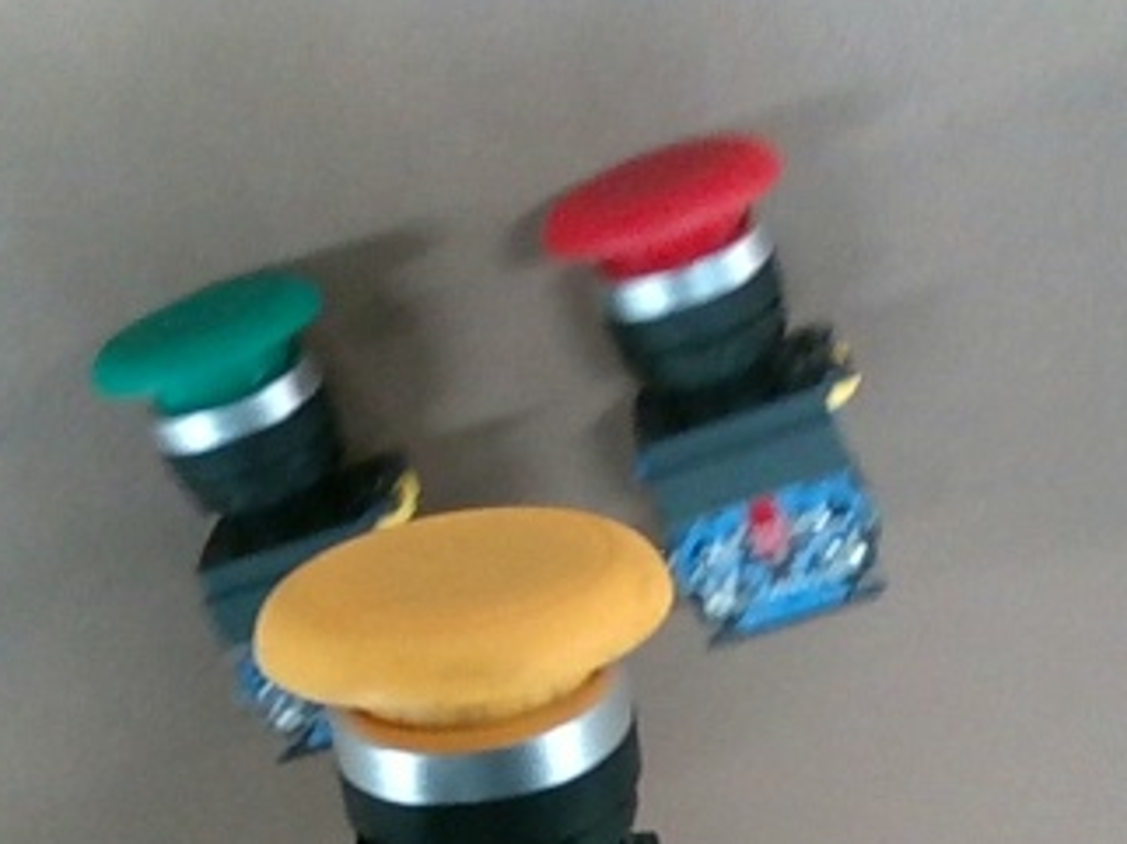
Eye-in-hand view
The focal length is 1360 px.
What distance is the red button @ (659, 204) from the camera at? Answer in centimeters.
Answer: approximately 20.3 centimeters
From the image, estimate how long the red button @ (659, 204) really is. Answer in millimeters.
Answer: approximately 38 millimeters
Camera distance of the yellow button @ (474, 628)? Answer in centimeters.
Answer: approximately 12.2 centimeters
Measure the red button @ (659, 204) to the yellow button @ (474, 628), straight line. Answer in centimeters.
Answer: approximately 10.4 centimeters
